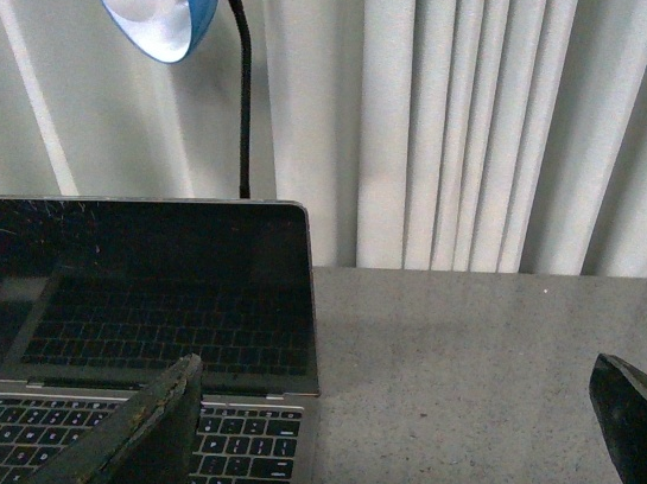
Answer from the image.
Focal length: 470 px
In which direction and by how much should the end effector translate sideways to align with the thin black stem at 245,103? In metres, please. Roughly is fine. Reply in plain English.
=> Lining my fingers up with the thin black stem at 245,103 takes a sideways move of 0.11 metres left.
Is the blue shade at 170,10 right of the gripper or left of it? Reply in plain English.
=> Compared with the jaws, the blue shade at 170,10 is off to the left.
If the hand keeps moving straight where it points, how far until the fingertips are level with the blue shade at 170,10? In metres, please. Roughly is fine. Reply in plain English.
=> To be level with the blue shade at 170,10, the gripper must still advance 0.32 metres.
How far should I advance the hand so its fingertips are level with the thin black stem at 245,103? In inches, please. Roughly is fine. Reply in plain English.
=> Projected onto the approach axis, the distance from the fingertips to the thin black stem at 245,103 comes to 16 inches.
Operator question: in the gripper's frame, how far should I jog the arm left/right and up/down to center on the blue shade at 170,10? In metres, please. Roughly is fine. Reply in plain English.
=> The sideways and vertical offset from the gripper's axis to the blue shade at 170,10 is 0.14 metres left and 0.06 metres up.
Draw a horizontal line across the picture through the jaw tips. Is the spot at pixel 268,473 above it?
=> No.
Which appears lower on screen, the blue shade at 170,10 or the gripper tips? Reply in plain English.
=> The gripper tips are lower in the photo.
